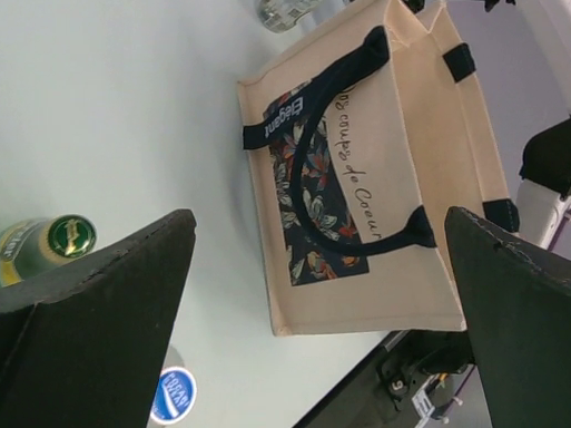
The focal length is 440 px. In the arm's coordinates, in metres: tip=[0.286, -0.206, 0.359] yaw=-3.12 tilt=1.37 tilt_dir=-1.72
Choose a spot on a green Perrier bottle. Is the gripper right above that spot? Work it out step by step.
Green Perrier bottle: pixel (33, 246)
Going straight down, the gripper lands at: (79, 308)
Offset right in the image ~ -0.062 m
Offset up in the image ~ 0.020 m
Image right, in the arm's axes = (cos(yaw), sin(yaw)) = (cos(-3.12), sin(-3.12)) = (-1.000, -0.022)
Image up, in the arm's axes = (-sin(yaw), cos(yaw)) = (0.022, -1.000)
Move = offset right * image right + offset up * image up = -0.062 * (-1.000, -0.022) + 0.020 * (0.022, -1.000) = (0.062, -0.019) m
New position = tip + move = (0.286, -0.206) + (0.062, -0.019) = (0.348, -0.225) m
Length of the move = sqrt(0.062**2 + (-0.019)**2) = 0.065 m
Lined up (within 0.02 m)? 0.065 >= 0.02, so no
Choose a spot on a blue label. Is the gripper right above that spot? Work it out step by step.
Blue label: pixel (175, 399)
Going straight down, the gripper lands at: (79, 308)
Offset right in the image ~ 0.019 m
Offset up in the image ~ -0.064 m
Image right, in the arm's axes = (cos(yaw), sin(yaw)) = (cos(-3.12), sin(-3.12)) = (-1.000, -0.022)
Image up, in the arm's axes = (-sin(yaw), cos(yaw)) = (0.022, -1.000)
Move = offset right * image right + offset up * image up = 0.019 * (-1.000, -0.022) + (-0.064) * (0.022, -1.000) = (-0.020, 0.064) m
New position = tip + move = (0.286, -0.206) + (-0.020, 0.064) = (0.266, -0.142) m
Length of the move = sqrt((-0.020)**2 + 0.064**2) = 0.067 m
Lined up (within 0.02 m)? 0.067 >= 0.02, so no
